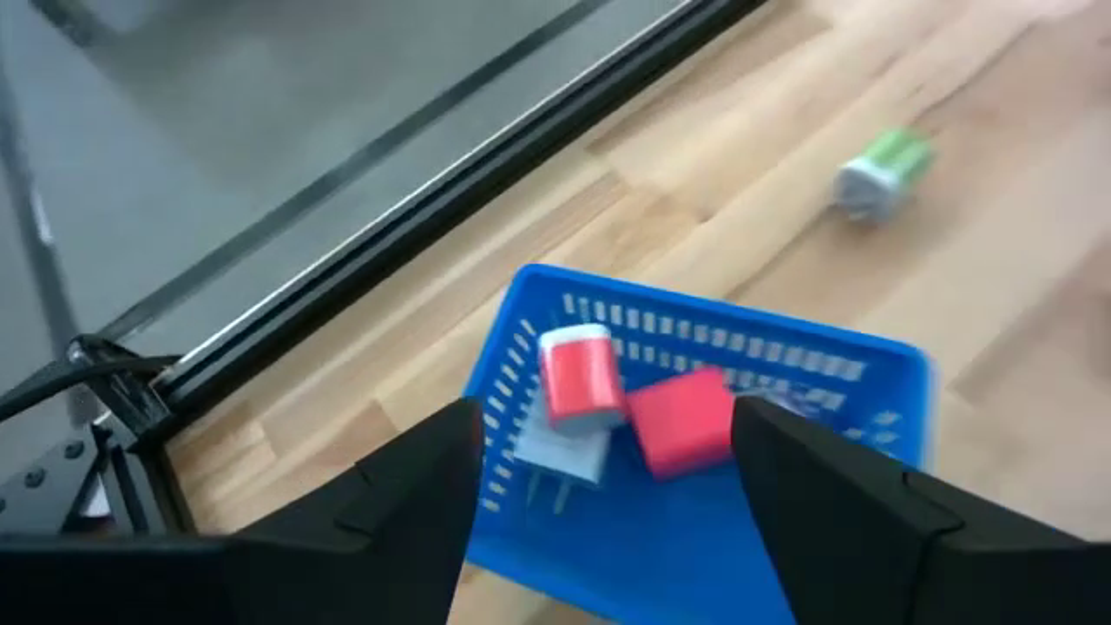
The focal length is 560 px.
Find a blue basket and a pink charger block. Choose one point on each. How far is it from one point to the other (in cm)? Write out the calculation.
Blue basket: pixel (650, 554), depth: about 22.6 cm
Pink charger block: pixel (681, 408), depth: about 22.1 cm
Gap across the image: about 6.1 cm
Depth gap = 22.6 - 22.1 = 0.5 cm
Total distance = sqrt(gap across the image^2 + depth gap^2) = sqrt(6.1^2 + 0.5^2) = 6.1 cm
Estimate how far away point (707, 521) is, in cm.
22.8
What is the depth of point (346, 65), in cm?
177.9
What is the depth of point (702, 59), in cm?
34.9
